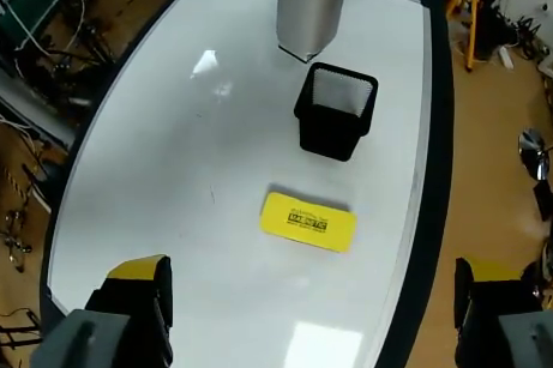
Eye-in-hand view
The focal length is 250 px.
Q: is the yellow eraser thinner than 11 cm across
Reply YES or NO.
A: YES
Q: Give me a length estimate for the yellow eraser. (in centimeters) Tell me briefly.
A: It's about 10.7 cm long.
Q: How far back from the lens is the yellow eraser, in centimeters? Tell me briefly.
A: Estimated at 28.5 cm.
